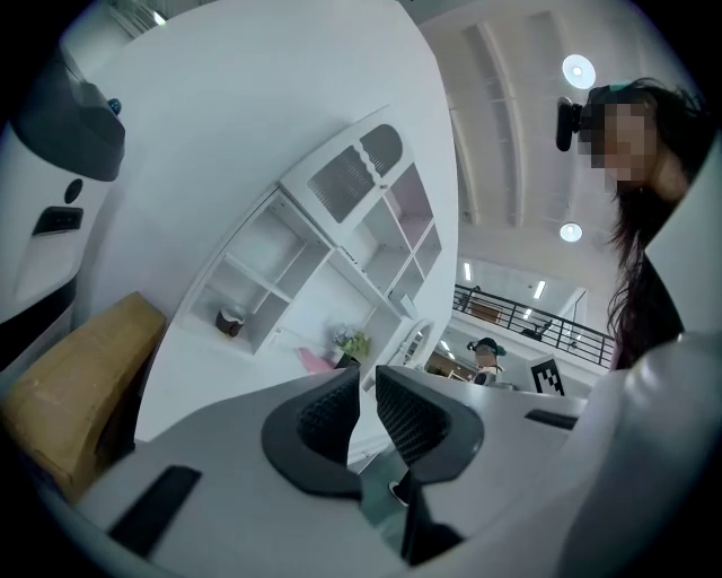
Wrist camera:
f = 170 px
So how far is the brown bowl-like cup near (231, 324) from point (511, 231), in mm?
approx. 7475 millimetres
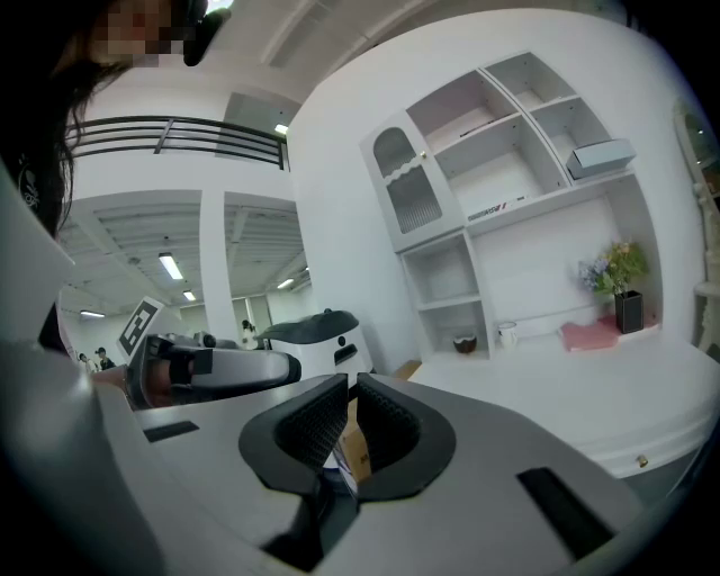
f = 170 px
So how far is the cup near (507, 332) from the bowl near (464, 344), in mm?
approx. 191 millimetres
